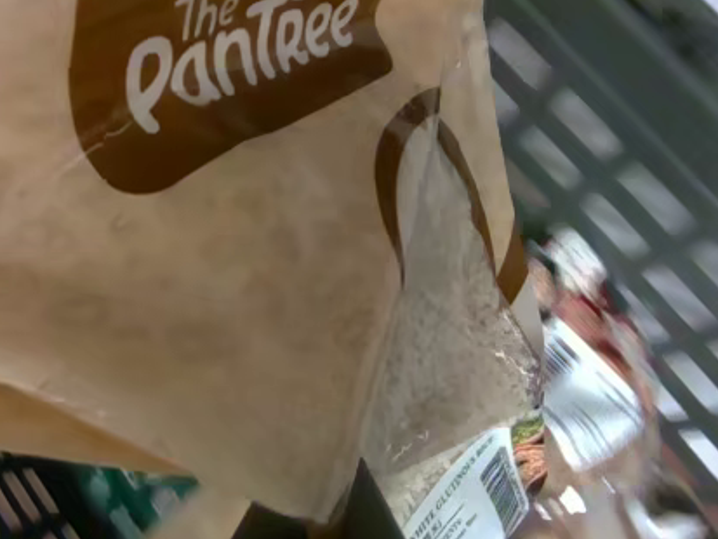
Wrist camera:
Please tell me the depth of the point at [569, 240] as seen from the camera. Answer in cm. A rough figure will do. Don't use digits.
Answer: Twenty-five centimetres.
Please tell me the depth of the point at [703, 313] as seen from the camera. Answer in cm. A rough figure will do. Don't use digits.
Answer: Twenty-two centimetres.
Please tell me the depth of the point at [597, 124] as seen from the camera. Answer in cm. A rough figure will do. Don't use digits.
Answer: Twenty-one centimetres.
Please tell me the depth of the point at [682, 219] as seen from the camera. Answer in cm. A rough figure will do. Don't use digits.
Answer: Twenty centimetres.
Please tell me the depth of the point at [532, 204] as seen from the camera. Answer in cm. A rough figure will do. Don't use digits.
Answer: Twenty-five centimetres.
